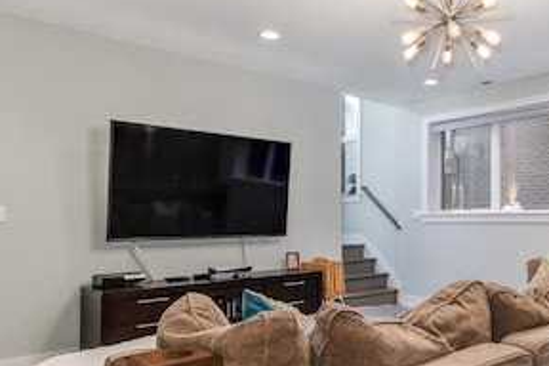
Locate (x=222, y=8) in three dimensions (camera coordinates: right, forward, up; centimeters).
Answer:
(-32, 389, 124)

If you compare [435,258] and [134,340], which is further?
[435,258]

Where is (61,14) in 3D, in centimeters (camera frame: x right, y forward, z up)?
(-147, 429, 123)

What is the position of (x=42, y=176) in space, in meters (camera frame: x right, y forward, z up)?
(-1.67, 4.42, 0.04)

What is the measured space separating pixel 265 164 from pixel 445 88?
7.63ft

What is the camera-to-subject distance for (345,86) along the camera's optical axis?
19.1ft

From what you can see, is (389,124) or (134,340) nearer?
(134,340)

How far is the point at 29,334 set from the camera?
4.31 meters

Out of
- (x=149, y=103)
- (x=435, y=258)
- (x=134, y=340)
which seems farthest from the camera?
(x=435, y=258)

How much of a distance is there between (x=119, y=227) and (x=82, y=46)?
4.86 feet

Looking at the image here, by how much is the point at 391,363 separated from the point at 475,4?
2091 millimetres

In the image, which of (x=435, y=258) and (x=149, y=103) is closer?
(x=149, y=103)

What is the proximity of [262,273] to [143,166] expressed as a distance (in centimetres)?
142

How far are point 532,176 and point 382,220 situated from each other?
226cm

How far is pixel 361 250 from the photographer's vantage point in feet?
23.1

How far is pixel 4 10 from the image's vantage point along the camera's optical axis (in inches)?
169

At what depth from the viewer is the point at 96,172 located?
460cm

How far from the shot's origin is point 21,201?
4.35 m

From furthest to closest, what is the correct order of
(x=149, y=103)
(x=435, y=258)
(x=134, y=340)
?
(x=435, y=258) > (x=149, y=103) > (x=134, y=340)

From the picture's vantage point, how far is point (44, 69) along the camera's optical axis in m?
4.48

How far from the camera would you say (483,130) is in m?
5.76

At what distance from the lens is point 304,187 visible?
569cm

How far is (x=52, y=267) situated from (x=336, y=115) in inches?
123
